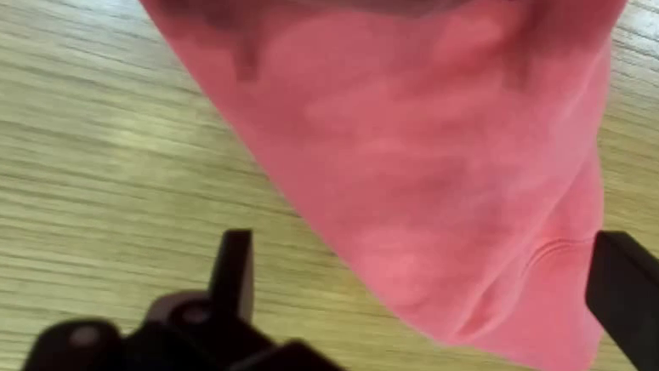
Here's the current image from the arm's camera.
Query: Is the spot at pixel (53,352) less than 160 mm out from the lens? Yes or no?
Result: yes
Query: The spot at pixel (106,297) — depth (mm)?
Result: 292 mm
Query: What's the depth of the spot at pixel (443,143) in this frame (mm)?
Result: 241 mm
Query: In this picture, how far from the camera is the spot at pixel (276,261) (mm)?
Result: 300 mm
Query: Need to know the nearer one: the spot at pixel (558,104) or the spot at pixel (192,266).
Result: the spot at pixel (558,104)
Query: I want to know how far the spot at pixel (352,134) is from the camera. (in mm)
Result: 235 mm
